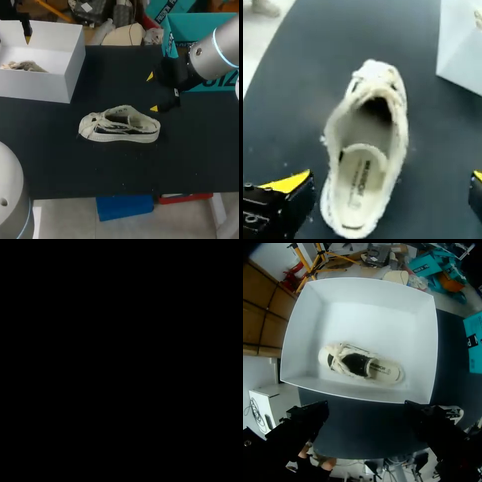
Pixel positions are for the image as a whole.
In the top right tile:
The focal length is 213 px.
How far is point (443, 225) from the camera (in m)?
0.288
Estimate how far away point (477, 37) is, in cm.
34.2
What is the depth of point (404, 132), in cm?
23.3
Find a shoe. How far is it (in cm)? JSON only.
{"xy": [366, 89], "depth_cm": 26.5}
